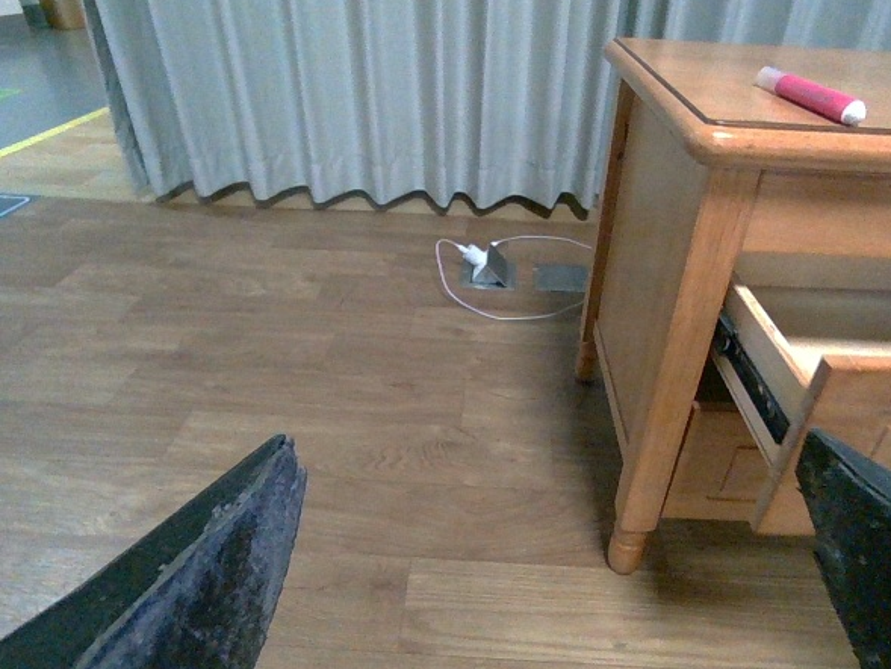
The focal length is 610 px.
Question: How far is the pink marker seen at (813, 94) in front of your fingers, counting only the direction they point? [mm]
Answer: About 368 mm.

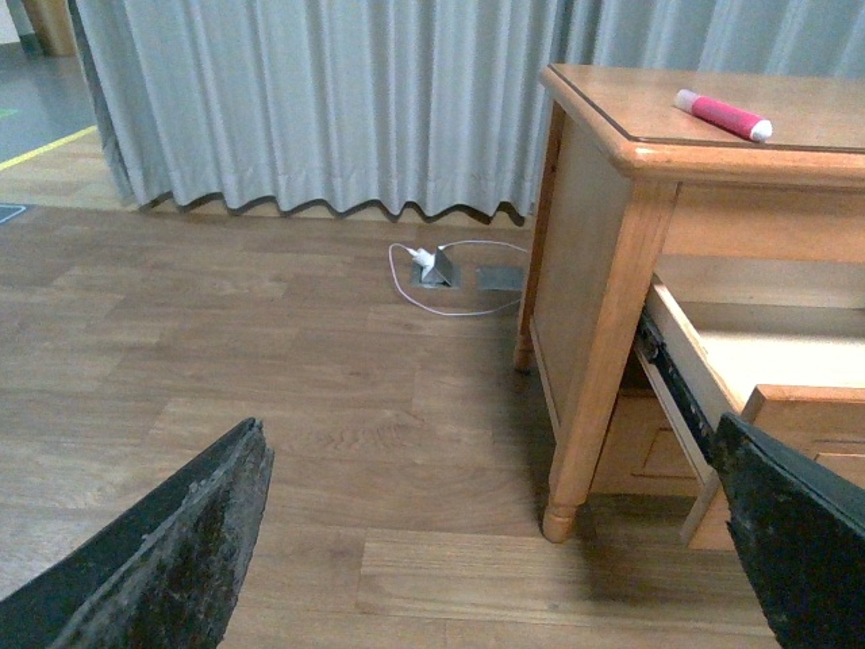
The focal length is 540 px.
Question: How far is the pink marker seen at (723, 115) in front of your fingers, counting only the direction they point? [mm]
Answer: About 369 mm.

